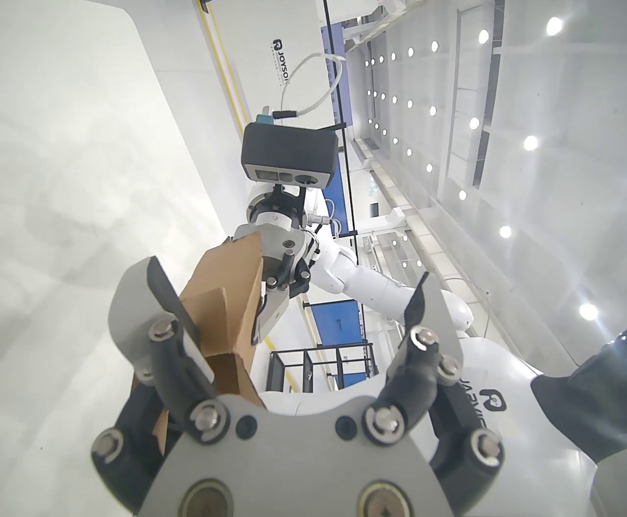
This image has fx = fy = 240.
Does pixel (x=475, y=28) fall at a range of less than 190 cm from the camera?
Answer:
No
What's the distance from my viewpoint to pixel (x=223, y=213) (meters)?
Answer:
Depth: 2.001 m.
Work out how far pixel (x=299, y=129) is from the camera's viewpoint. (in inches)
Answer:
About 6.3 in.
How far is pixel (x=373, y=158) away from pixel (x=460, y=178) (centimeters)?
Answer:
About 273.0 cm apart.
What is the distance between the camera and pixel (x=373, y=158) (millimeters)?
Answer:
Estimated at 6882 mm.
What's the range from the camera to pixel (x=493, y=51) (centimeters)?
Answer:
Roughly 349.4 cm.
